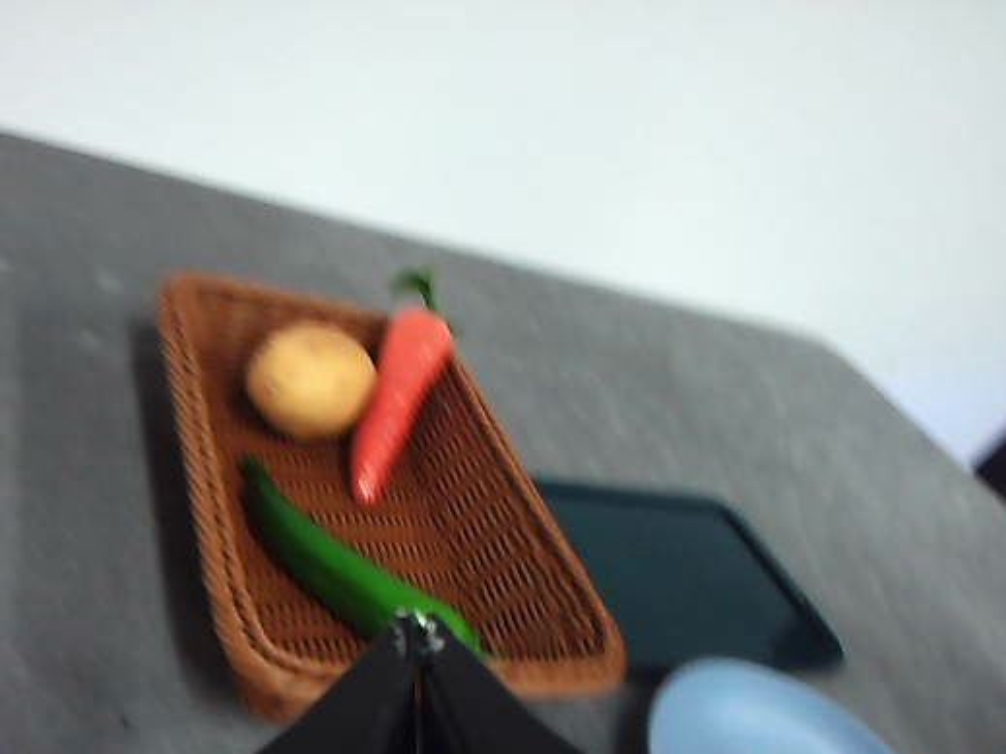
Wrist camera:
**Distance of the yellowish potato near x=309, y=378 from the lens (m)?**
The camera is 0.472 m from the yellowish potato near x=309, y=378.

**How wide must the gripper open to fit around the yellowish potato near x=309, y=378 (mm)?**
My estimate is 69 mm.

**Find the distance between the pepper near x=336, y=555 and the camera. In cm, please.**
It's about 41.2 cm away.

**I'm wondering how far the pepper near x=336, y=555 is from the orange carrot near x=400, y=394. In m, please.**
Approximately 0.137 m.

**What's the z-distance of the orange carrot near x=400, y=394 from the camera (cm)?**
It's about 51.6 cm away.

